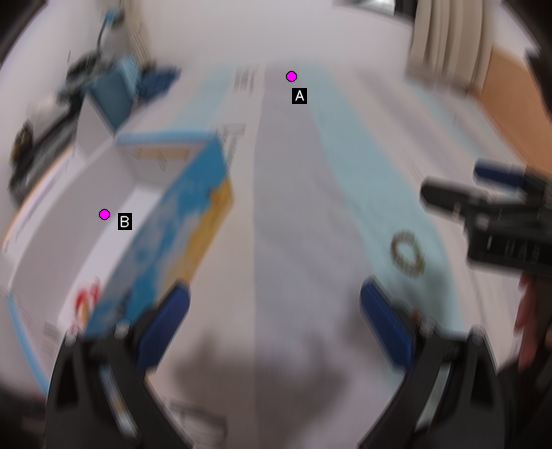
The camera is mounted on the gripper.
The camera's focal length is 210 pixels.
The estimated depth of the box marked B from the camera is 29.5 cm.
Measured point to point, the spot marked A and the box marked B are 87.8 cm apart.
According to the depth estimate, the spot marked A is 76.1 cm from the camera.
